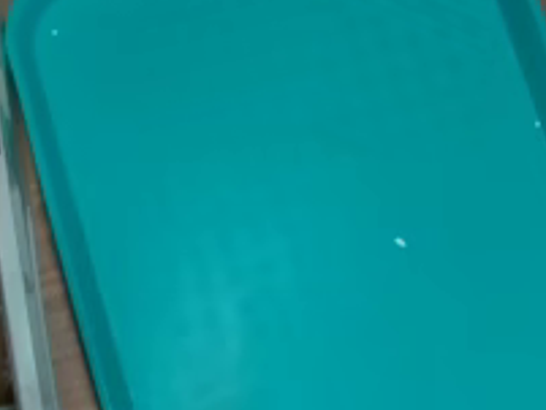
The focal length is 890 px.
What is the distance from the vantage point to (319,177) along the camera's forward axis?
1.675ft

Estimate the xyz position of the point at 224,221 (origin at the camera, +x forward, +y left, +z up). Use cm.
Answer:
(49.3, 2.9, -1.0)

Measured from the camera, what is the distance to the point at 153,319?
0.471 meters

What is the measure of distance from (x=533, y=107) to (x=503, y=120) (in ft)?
0.068

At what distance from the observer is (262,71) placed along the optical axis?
0.520 m

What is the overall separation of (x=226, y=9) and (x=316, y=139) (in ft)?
0.301

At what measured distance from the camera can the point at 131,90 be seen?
0.501m

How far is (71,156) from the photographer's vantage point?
485 mm

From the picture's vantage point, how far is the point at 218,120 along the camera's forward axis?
0.507 meters

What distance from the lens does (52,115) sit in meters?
0.488

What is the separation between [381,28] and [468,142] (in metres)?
0.083

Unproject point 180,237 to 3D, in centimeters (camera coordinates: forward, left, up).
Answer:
(48.6, 5.2, -1.8)

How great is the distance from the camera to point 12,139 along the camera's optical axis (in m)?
0.444

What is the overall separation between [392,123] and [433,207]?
54mm

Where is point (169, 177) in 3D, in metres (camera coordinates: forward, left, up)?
(0.493, 0.059, 0.015)

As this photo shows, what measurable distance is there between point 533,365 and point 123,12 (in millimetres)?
304

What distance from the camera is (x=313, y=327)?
488 millimetres
